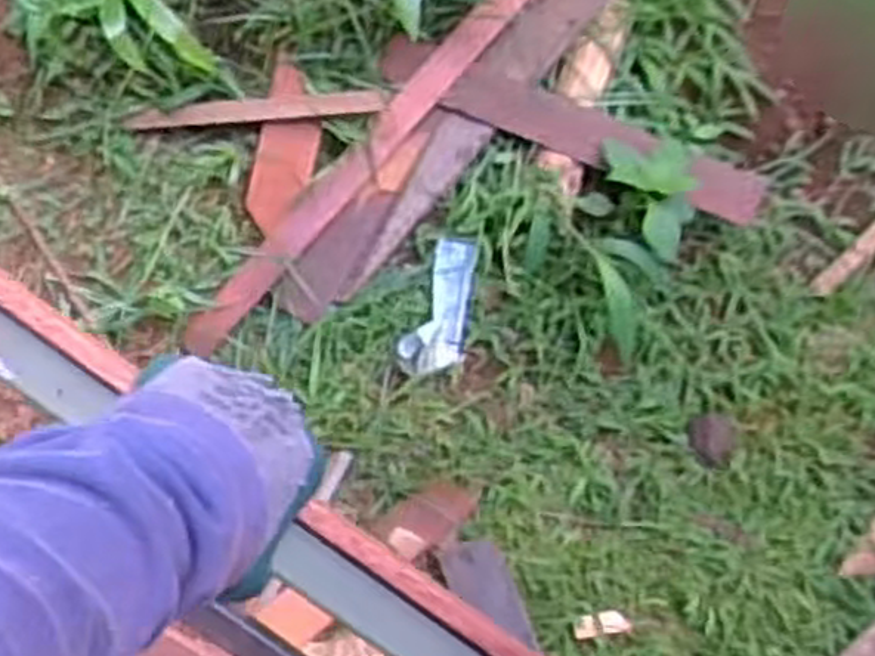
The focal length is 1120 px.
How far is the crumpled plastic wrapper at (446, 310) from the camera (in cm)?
172.2
